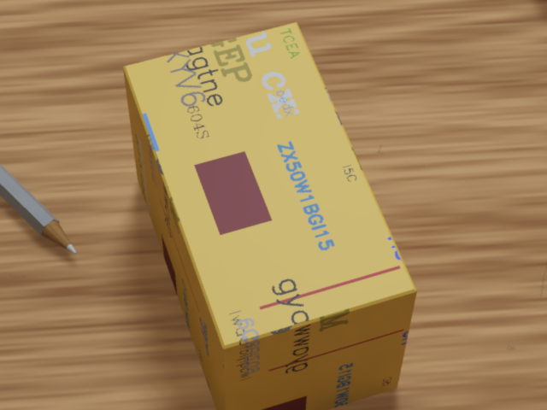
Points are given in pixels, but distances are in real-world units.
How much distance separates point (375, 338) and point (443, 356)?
59 mm

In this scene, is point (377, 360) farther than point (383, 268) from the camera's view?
Yes

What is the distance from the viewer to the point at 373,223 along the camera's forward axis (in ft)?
1.498

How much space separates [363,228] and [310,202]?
2.0 centimetres

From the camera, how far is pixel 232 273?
0.446 metres

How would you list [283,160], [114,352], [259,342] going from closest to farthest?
[259,342], [283,160], [114,352]

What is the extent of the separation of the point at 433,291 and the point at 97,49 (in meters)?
0.177

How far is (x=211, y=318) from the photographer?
0.439 meters

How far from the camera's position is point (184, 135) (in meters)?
0.474

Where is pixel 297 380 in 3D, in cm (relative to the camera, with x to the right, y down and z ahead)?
(0.8, 5.9, 47.1)

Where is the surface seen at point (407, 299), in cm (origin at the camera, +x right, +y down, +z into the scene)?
(4.3, 3.0, 44.7)

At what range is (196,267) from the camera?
447 mm

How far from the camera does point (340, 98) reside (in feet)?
1.890

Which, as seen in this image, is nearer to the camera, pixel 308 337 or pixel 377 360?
pixel 308 337

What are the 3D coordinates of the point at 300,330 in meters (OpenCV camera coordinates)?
(0.008, 0.039, 0.439)

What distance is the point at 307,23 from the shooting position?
23.50 inches

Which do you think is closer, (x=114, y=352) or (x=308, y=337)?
(x=308, y=337)

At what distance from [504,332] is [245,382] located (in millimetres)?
113

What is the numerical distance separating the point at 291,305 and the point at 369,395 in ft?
0.256

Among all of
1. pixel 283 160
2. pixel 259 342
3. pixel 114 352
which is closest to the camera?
pixel 259 342

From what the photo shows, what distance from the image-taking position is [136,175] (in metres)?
0.555

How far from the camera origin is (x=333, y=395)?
49.2 cm

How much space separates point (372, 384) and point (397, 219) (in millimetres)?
78
